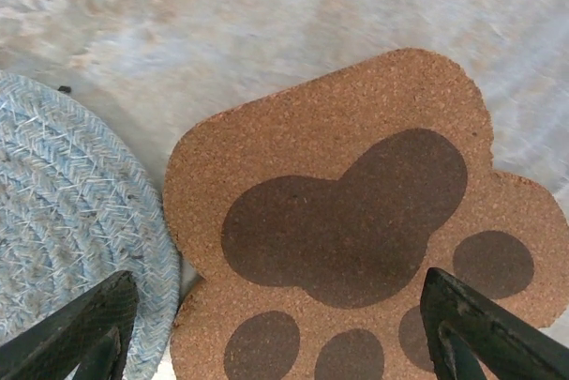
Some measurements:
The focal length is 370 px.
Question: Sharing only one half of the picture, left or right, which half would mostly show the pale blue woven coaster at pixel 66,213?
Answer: left

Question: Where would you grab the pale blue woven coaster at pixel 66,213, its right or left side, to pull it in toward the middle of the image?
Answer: right

